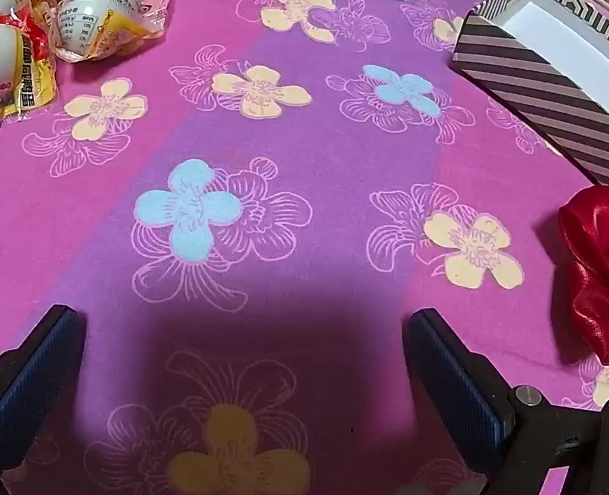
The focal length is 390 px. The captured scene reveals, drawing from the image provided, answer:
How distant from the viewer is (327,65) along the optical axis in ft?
0.598

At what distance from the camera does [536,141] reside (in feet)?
0.590

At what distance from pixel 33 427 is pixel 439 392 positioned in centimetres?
10.3

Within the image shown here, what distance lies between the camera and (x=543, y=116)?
0.173 m

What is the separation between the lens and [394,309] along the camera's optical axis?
126 millimetres

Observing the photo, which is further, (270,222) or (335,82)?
(335,82)

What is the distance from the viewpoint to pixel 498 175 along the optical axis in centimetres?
16.3

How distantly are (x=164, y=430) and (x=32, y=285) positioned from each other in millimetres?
67

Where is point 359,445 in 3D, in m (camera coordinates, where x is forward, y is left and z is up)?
(0.104, -0.018, -0.058)

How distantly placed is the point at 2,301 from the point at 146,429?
68mm

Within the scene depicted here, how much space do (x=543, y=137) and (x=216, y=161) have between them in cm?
17.7

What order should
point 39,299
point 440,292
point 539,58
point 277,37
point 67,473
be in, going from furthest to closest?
point 277,37 → point 539,58 → point 440,292 → point 39,299 → point 67,473

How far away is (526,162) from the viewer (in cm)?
17.1

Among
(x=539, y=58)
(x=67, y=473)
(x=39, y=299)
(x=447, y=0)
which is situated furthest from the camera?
(x=447, y=0)

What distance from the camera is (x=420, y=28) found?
213 millimetres

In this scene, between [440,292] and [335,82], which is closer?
[440,292]

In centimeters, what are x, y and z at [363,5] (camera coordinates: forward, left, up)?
(20.8, -4.2, 14.9)

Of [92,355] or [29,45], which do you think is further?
[29,45]

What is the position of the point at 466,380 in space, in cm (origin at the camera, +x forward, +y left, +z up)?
(8.4, -3.9, -3.2)

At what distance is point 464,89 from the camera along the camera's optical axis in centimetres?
19.0

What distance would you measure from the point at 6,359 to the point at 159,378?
0.045 metres

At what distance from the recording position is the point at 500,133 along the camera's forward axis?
17.8cm

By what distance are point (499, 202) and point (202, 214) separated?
124 mm
